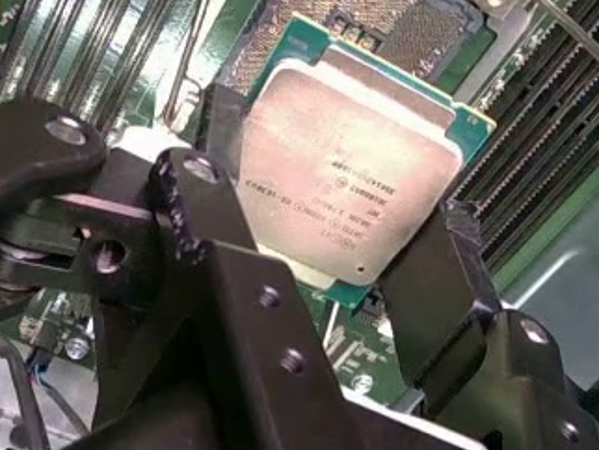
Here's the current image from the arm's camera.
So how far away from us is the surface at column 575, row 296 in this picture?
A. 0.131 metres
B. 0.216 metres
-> B.
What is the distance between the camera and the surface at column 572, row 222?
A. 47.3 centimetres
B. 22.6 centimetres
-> B.
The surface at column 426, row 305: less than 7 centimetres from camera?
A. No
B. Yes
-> A.
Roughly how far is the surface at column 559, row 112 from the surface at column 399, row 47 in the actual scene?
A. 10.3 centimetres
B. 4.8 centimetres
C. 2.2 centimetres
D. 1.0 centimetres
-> B.
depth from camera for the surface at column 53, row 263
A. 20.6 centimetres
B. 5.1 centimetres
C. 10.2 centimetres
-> C.
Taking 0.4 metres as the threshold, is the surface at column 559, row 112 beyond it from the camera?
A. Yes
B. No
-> B.
